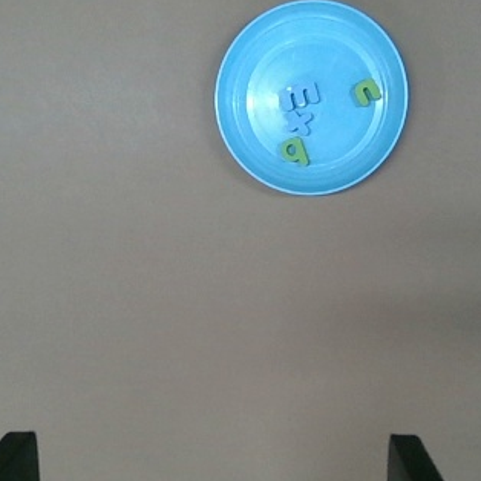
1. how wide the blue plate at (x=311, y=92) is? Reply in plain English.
Maybe 8 inches.
